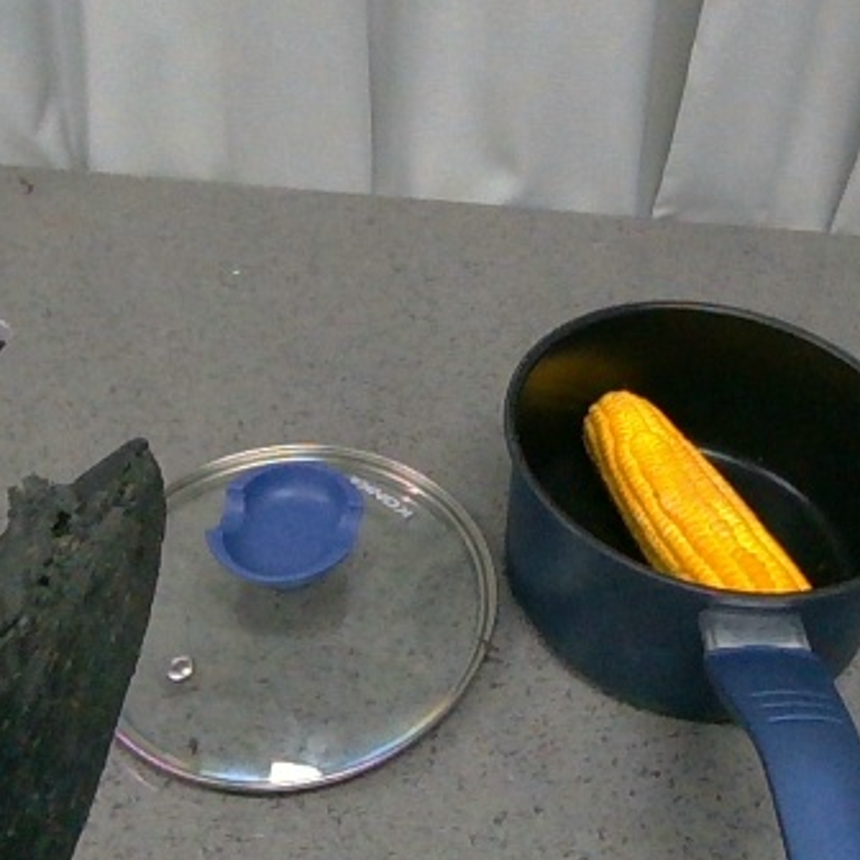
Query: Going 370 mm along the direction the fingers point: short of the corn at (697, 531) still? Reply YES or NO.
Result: NO.
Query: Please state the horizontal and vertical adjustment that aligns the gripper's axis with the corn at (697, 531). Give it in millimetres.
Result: Adjust 70 mm right and 205 mm down.
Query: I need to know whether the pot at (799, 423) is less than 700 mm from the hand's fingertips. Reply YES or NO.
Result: YES.
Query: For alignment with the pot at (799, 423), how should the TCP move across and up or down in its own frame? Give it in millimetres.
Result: You'd move 135 mm right and 224 mm down.
